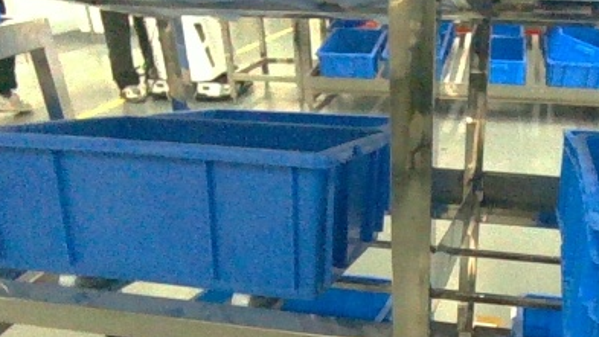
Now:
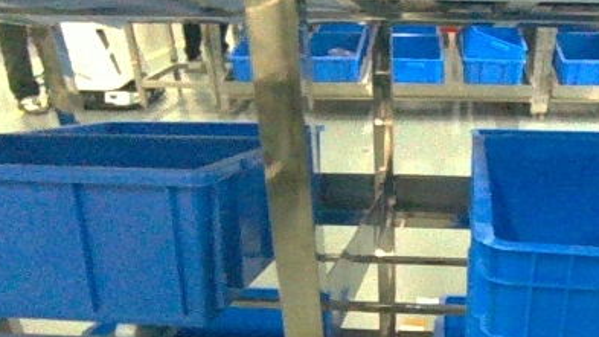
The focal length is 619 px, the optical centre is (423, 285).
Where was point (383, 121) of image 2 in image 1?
[474, 119]
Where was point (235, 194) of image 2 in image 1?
[347, 178]
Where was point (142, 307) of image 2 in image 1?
[258, 278]
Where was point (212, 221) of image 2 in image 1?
[327, 202]
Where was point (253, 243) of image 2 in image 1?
[355, 228]
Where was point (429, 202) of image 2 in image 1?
[513, 199]
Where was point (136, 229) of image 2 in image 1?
[259, 205]
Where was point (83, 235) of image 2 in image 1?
[210, 209]
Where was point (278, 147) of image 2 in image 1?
[404, 132]
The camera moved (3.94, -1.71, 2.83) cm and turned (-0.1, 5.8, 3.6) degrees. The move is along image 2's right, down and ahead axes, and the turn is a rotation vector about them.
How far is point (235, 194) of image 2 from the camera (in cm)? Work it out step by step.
In image 1: (347, 178)
Lens distortion: small
Corrected for the turn = (347, 178) rotated by (0.1, -5.8, -3.6) degrees = (276, 182)
Shift in x = 276 - 235 = 41 px
Pixels from centre = 276 - 423 = -147 px
Depth = (focal length * move right - pixels from centre * move ahead) / shift = (619 * 3.94 - (-147) * 2.83) / 41 = (2438.86 - (-416.01)) / 41 = 2854.87 / 41 = 69.6 cm
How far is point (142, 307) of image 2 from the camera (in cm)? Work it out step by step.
In image 1: (258, 278)
Lens distortion: small
Corrected for the turn = (258, 278) rotated by (0.1, -5.8, -3.6) degrees = (189, 289)
Shift in x = 189 - 142 = 47 px
Pixels from centre = 189 - 423 = -234 px
Depth = (focal length * move right - pixels from centre * move ahead) / shift = (619 * 3.94 - (-234) * 2.83) / 47 = (2438.86 - (-662.22)) / 47 = 3101.08 / 47 = 66.0 cm
